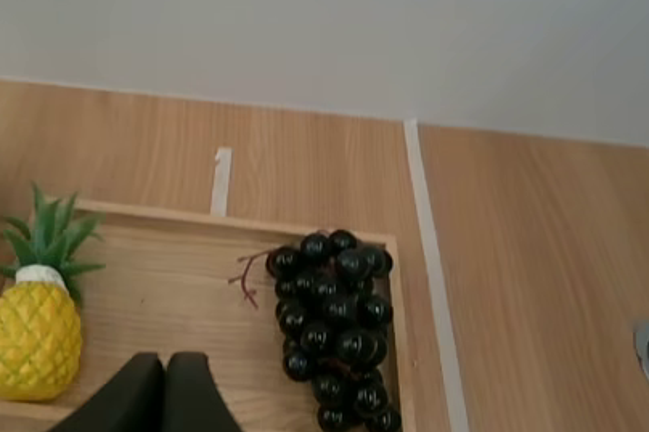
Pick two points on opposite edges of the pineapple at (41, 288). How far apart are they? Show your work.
True size ≈ 12.1 cm
Endpoints: (15, 400), (61, 205)
Size in pixels = √((61 - 15)² + (400 - 205)²) = 200 px
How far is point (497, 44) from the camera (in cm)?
49.9
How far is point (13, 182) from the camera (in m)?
0.49
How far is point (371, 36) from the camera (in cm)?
50.1
